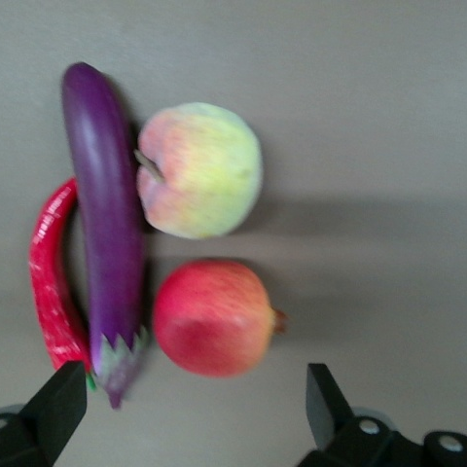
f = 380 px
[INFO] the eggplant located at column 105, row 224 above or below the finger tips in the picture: above
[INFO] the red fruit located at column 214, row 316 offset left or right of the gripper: right 0.006 metres
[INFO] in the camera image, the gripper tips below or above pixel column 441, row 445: above
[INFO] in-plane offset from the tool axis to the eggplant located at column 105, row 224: left 0.063 metres, up 0.058 metres
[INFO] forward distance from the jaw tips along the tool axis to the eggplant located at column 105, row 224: 0.080 metres
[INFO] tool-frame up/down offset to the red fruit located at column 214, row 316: up 0.006 metres
